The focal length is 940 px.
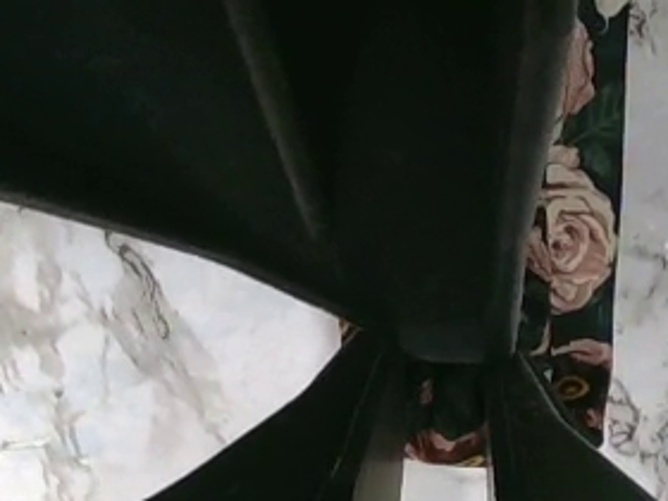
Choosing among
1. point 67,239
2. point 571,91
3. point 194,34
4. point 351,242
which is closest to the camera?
point 194,34

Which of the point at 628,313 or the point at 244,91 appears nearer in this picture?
the point at 244,91

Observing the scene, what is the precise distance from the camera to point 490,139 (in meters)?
0.09

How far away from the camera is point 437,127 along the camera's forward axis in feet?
0.31

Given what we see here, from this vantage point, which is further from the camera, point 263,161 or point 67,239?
point 67,239

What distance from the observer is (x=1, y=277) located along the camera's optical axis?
194mm

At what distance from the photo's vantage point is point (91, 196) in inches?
4.16

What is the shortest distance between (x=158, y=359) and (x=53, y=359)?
0.071 feet

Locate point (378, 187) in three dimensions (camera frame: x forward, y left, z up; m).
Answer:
(0.103, -0.005, 0.007)

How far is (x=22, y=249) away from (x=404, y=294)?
9.7 cm

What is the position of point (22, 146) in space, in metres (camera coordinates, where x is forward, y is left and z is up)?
(0.101, 0.031, 0.011)

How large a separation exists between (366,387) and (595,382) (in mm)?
75

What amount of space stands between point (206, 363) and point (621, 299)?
8.4 cm

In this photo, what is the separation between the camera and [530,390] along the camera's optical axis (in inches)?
4.76

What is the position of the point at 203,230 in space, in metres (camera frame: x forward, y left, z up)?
(0.112, 0.015, 0.002)

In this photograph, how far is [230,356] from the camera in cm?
19.4

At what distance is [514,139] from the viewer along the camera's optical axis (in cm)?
8.6

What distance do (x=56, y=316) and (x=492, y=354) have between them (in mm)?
99

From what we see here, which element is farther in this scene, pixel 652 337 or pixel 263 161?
pixel 652 337

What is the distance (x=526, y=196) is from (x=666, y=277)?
8.8 cm

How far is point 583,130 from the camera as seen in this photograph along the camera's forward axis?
16.1 centimetres

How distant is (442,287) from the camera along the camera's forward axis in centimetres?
11.9

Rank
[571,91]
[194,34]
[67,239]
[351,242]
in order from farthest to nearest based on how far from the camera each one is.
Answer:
[67,239] → [571,91] → [351,242] → [194,34]
